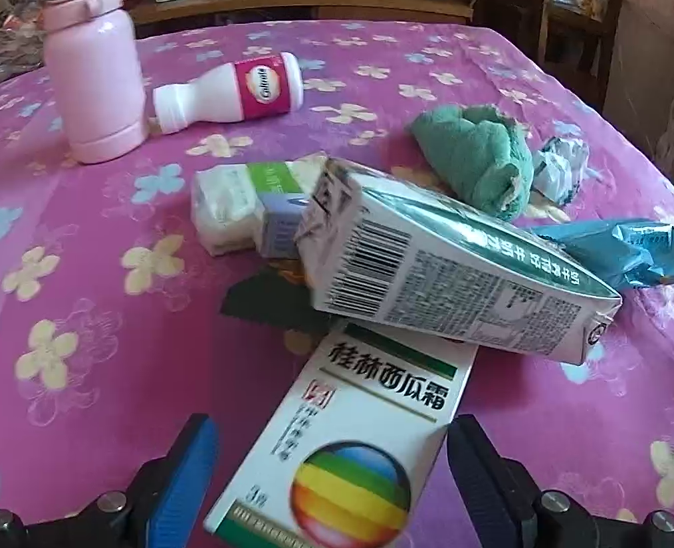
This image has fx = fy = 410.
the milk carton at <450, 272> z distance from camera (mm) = 108
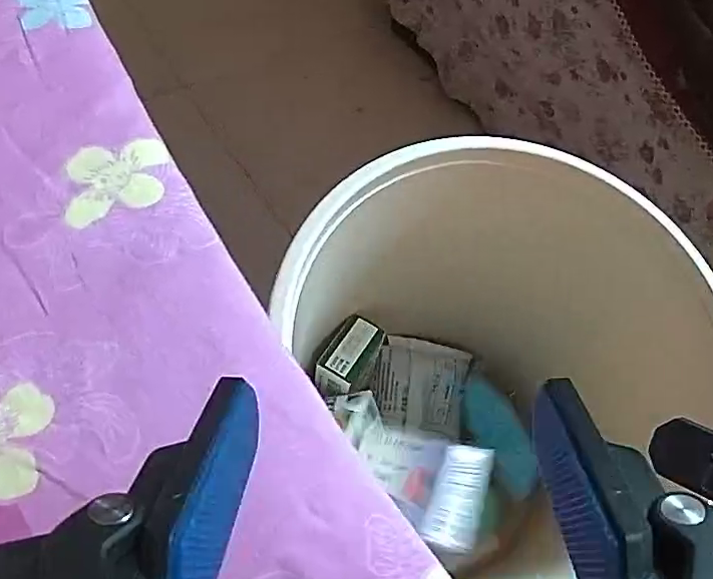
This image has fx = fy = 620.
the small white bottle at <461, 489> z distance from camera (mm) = 444
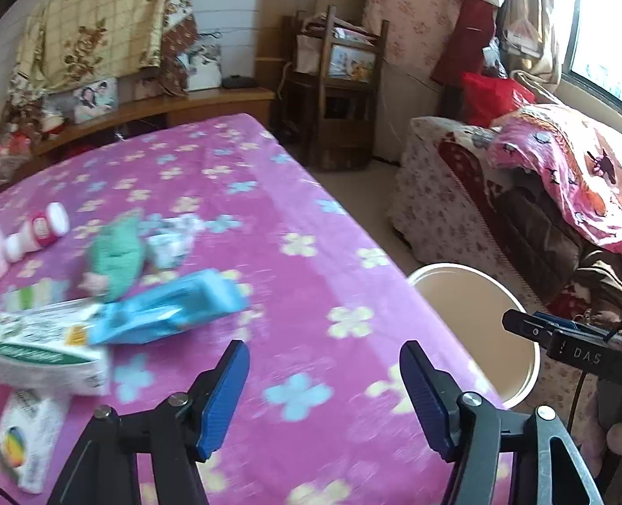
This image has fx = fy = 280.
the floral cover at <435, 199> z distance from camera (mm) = 812
